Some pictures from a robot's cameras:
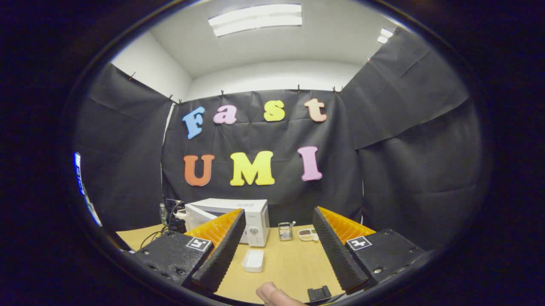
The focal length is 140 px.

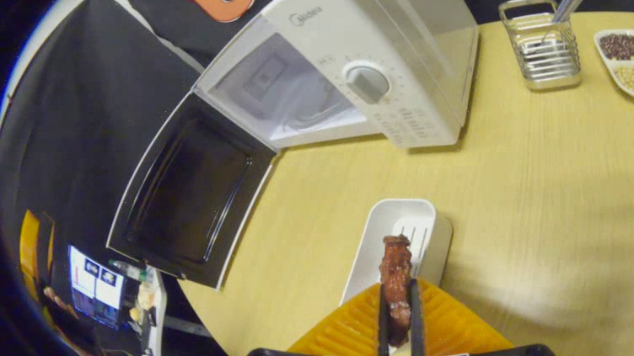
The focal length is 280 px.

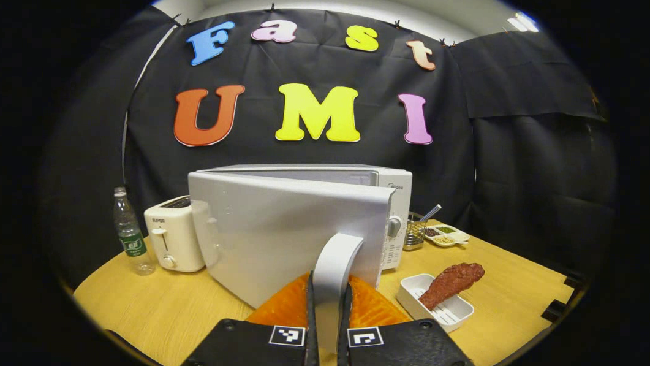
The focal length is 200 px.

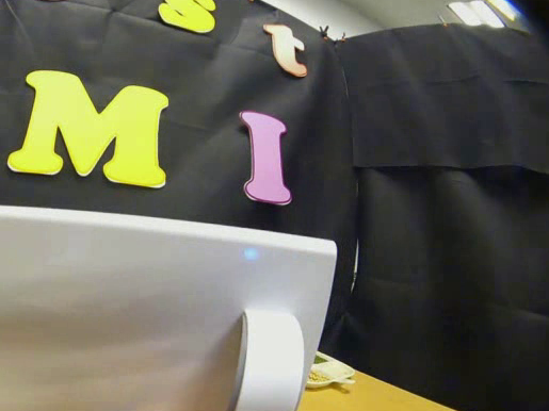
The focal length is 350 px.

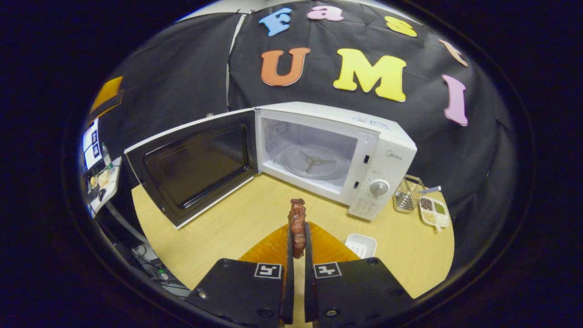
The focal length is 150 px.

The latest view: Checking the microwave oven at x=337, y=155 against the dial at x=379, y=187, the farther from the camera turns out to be the microwave oven.
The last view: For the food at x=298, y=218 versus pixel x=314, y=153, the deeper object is pixel x=314, y=153.
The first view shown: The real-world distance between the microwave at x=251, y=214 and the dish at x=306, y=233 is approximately 398mm.
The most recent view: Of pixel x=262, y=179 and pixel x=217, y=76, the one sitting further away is pixel x=217, y=76.
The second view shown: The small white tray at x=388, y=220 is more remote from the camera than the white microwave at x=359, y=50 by 57mm.
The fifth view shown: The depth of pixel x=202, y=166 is 304mm.
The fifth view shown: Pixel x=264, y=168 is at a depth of 483mm.
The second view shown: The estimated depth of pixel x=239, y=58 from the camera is 317mm.
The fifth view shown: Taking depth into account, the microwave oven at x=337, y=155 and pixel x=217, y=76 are 1042mm apart.
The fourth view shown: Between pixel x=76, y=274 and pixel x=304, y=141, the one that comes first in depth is pixel x=76, y=274.
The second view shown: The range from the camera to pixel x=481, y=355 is 53mm.
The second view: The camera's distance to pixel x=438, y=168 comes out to 274mm.
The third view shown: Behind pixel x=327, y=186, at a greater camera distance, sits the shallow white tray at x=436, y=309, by 64mm.
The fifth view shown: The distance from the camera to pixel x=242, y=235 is 284mm.
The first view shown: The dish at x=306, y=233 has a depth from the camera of 679mm.
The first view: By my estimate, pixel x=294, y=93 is 1245mm from the camera.
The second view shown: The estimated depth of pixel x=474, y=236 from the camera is 206mm.
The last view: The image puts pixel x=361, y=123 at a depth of 282mm.
